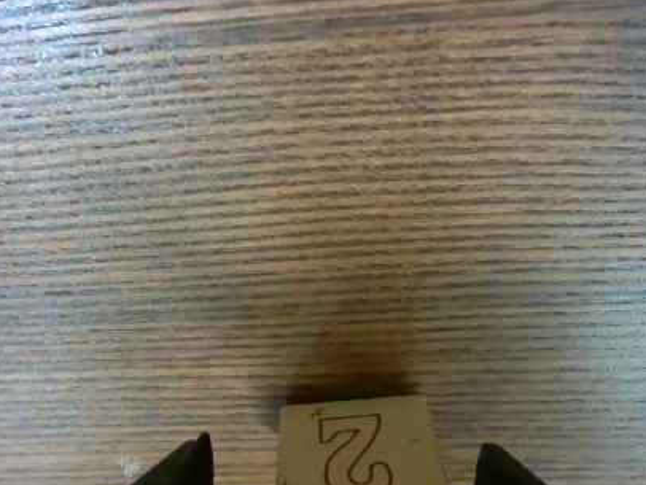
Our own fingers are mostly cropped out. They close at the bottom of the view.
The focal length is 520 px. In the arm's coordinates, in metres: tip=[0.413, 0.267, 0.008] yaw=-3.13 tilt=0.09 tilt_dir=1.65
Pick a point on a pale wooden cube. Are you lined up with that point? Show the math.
Pale wooden cube: pixel (358, 473)
Going straight down, the gripper lands at: (344, 467)
Offset right in the picture ≈ 0.003 m
Offset up in the picture ≈ 0.003 m
Picture right, in the arm's axes = (cos(yaw), sin(yaw)) = (cos(-3.13), sin(-3.13)) = (-1.000, -0.012)
Picture up, in the arm's axes = (-sin(yaw), cos(yaw)) = (0.012, -1.000)
Move = offset right × picture right + offset up × picture up = 0.003 × (-1.000, -0.012) + 0.003 × (0.012, -1.000) = (-0.003, -0.003) m
New position = tip + move = (0.413, 0.267) + (-0.003, -0.003) = (0.410, 0.264) m
Length of the move = √((-0.003)² + (-0.003)²) = 0.004 m
Lined up (within 0.02 m)? 0.004 < 0.02, so yes
